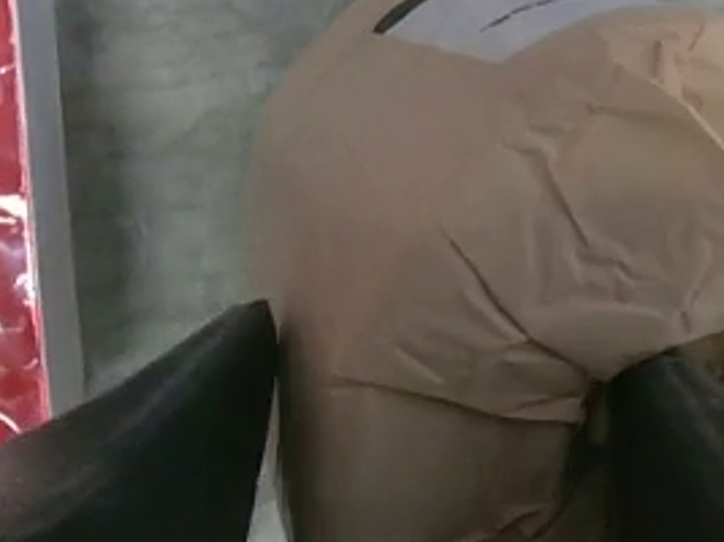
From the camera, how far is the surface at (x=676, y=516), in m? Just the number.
0.099

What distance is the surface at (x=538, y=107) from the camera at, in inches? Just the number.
4.5

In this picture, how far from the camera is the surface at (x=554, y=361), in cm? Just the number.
11.8

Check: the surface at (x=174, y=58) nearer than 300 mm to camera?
yep

